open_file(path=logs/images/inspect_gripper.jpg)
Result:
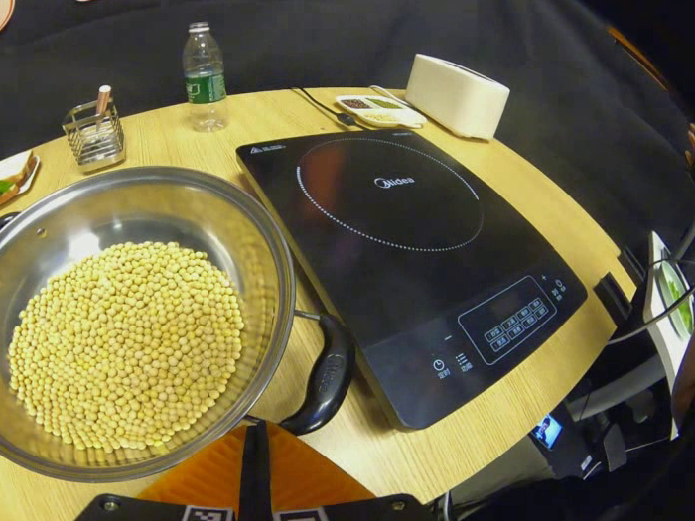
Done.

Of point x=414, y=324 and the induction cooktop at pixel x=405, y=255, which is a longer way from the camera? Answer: the induction cooktop at pixel x=405, y=255
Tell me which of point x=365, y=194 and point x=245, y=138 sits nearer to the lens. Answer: point x=365, y=194
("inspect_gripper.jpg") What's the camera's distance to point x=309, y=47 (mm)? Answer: 545 millimeters
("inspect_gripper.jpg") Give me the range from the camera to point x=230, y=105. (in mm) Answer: 495 millimeters
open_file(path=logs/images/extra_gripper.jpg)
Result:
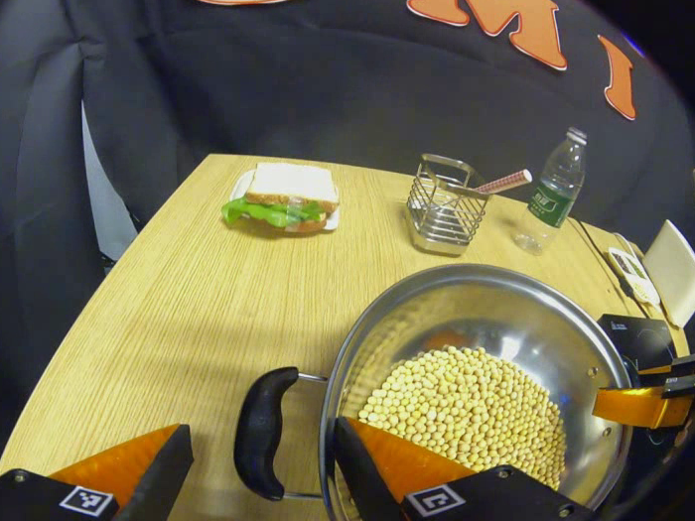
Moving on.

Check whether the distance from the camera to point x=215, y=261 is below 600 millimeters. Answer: yes
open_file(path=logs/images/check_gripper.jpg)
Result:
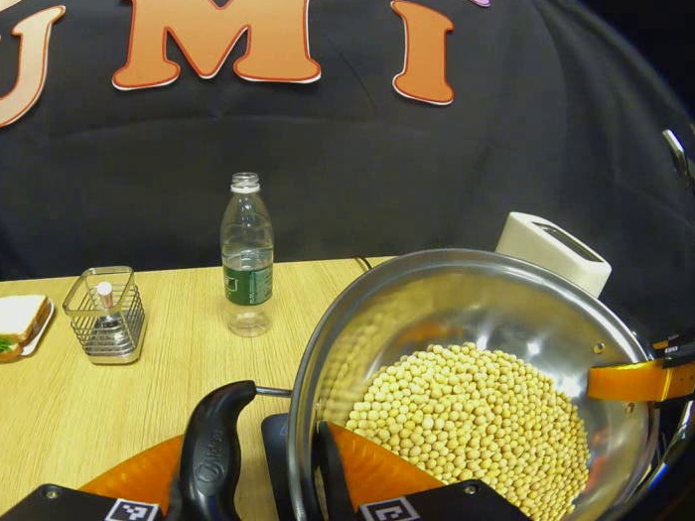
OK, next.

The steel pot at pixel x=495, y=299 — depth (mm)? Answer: 215 millimeters
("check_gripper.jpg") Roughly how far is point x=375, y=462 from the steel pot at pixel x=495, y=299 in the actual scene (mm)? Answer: 165 millimeters
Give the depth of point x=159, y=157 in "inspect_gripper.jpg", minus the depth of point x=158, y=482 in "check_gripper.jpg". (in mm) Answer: 292 millimeters
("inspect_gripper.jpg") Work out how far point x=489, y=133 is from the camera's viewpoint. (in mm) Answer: 526 millimeters
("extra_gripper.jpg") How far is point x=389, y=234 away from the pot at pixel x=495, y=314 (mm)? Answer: 178 millimeters
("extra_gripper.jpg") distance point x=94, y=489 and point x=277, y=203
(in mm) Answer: 306 millimeters
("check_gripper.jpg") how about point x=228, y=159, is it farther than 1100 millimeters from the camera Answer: no
